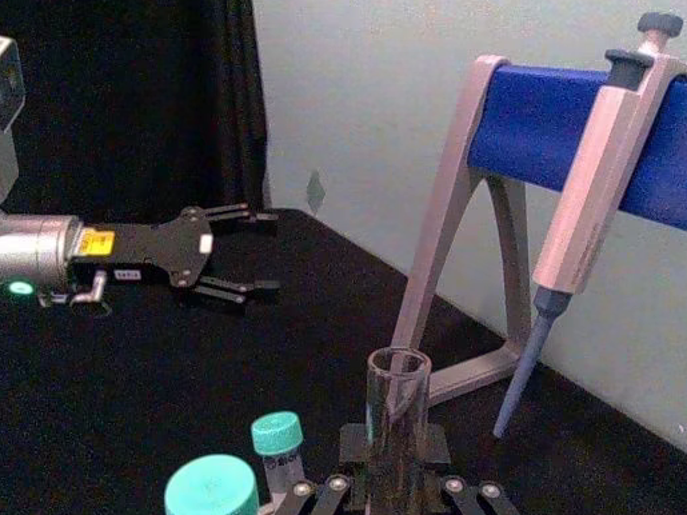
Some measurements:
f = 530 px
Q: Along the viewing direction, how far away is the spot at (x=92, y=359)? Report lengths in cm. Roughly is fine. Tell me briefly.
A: Close to 51 cm.
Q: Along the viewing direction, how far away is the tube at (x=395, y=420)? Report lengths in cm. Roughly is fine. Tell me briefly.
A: Close to 14 cm.
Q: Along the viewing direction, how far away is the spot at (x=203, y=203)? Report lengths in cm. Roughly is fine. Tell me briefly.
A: Close to 105 cm.
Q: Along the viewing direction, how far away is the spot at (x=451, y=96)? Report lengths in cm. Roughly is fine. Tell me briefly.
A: Close to 55 cm.
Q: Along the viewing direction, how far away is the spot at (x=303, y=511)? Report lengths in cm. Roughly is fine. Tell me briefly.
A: Close to 13 cm.
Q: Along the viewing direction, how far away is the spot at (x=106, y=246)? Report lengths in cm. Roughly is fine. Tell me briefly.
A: Close to 39 cm.
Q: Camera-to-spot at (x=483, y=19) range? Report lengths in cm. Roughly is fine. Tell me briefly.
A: About 49 cm.
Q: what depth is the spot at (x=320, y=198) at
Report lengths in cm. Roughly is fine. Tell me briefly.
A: Its depth is about 87 cm.
